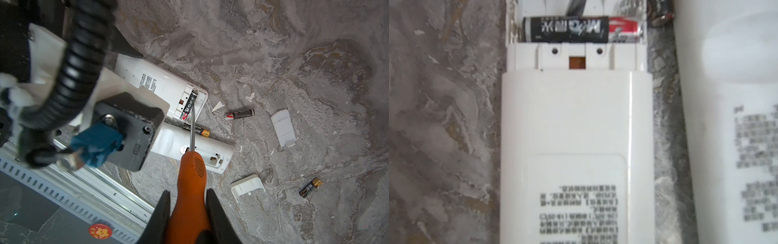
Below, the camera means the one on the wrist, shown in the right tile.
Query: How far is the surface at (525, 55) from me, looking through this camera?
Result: around 9.2 cm
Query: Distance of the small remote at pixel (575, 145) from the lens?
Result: around 8.6 cm
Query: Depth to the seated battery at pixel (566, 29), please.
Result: around 9.4 cm
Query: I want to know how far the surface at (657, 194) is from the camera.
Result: around 10.2 cm
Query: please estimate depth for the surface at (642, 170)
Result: around 8.8 cm
